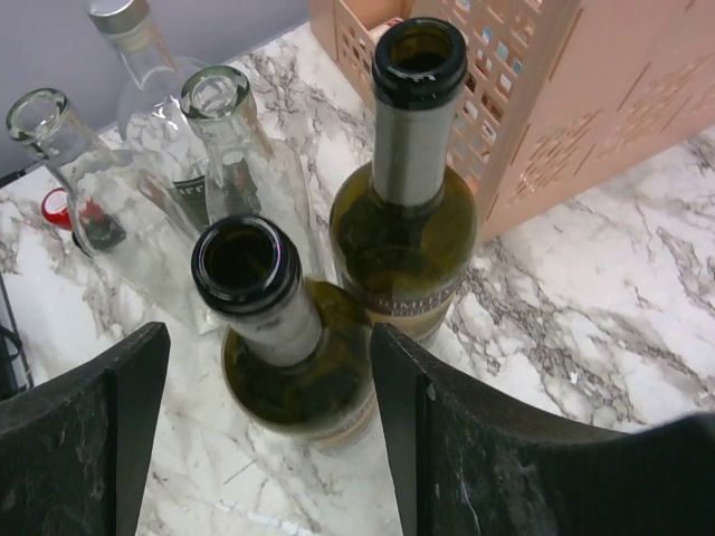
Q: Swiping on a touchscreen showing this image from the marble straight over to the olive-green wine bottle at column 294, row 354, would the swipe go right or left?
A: Left
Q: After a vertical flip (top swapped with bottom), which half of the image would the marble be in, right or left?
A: Right
